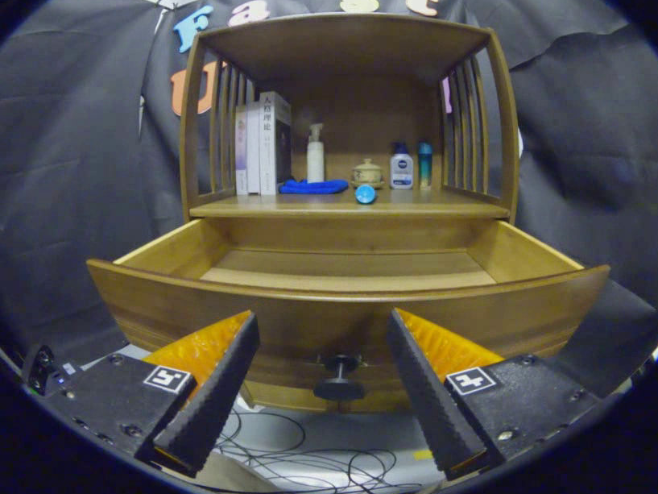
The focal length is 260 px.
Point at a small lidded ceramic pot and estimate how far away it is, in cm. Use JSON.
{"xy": [367, 172], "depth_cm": 62.0}
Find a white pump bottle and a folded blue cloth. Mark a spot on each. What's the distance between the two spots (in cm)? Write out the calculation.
White pump bottle: pixel (315, 153), depth ≈ 64.6 cm
Folded blue cloth: pixel (312, 186), depth ≈ 56.5 cm
Offset in the image plane ≈ 10.7 cm
Depth offset = 64.6 - 56.5 = 8.1 cm
Total distance = √(offset in the image plane² + depth offset²) = √(10.7² + 8.1²) = 13.4 cm
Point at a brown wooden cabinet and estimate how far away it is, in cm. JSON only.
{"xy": [342, 209], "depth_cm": 37.4}
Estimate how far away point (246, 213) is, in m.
0.383
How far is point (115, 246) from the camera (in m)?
0.859
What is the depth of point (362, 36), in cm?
39.0
